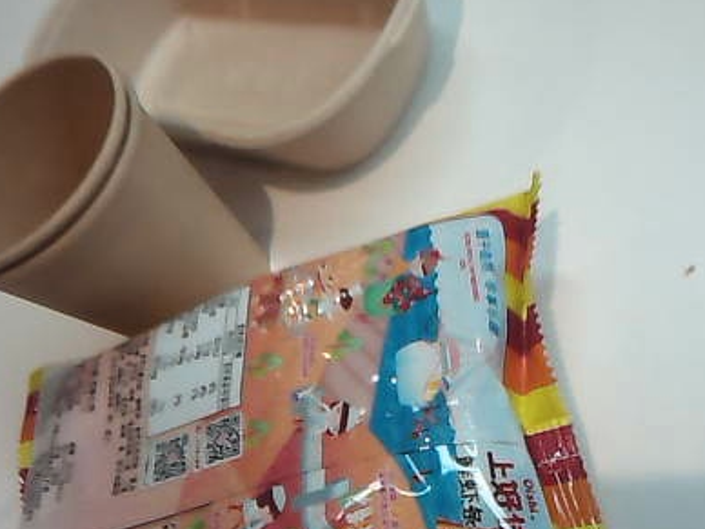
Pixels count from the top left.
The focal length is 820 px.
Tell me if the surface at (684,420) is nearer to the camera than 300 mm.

Yep.

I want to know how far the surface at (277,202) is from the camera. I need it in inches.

12.9 in.

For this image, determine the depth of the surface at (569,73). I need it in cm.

29.3 cm.

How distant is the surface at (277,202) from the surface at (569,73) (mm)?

120 mm.

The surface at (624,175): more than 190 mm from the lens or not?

Yep.

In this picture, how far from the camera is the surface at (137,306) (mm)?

261 mm.

